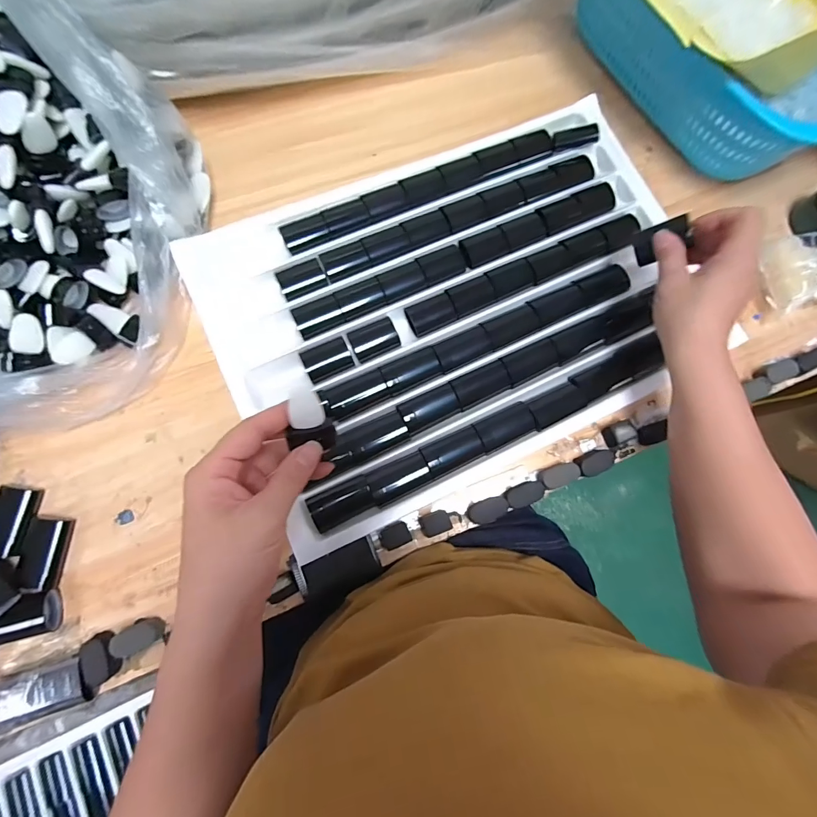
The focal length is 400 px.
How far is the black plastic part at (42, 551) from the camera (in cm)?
35.5
